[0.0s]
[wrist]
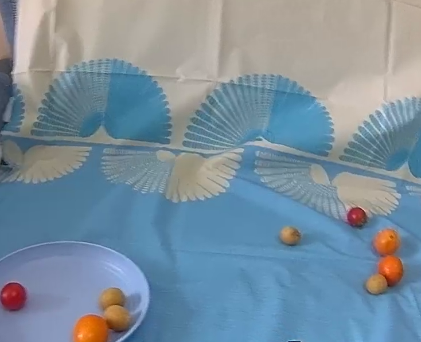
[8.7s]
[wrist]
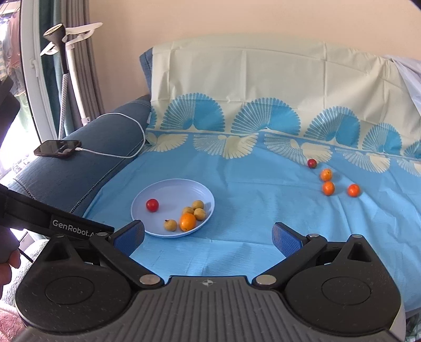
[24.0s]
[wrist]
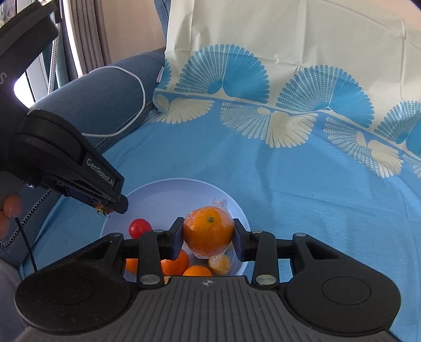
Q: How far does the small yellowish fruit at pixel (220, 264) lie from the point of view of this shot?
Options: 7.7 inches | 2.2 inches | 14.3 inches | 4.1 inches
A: 7.7 inches
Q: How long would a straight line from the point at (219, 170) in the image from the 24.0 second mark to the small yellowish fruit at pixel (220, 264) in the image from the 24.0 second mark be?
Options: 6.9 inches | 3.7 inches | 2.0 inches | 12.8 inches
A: 6.9 inches
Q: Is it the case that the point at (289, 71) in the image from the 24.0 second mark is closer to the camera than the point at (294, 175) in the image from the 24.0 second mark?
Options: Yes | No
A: No
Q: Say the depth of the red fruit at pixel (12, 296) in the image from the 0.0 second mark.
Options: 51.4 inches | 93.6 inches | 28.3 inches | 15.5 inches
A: 15.5 inches
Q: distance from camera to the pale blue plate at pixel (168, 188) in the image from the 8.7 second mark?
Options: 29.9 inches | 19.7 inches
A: 19.7 inches
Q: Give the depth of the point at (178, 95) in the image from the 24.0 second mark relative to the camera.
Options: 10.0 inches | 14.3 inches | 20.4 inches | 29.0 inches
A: 20.4 inches
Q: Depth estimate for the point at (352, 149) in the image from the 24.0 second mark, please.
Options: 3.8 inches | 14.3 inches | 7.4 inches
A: 14.3 inches
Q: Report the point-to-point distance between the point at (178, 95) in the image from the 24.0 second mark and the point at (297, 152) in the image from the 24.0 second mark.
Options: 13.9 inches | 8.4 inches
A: 13.9 inches
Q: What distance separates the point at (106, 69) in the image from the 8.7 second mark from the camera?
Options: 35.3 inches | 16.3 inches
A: 35.3 inches
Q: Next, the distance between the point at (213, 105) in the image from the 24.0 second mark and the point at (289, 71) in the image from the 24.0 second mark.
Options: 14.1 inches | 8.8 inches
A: 8.8 inches
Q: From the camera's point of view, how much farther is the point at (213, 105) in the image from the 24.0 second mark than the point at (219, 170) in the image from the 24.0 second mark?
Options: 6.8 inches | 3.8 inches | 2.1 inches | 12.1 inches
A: 6.8 inches
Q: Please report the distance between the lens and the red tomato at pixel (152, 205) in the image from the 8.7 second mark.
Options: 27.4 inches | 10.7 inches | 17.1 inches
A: 17.1 inches
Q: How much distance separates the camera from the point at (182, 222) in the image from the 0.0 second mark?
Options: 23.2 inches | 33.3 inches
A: 23.2 inches
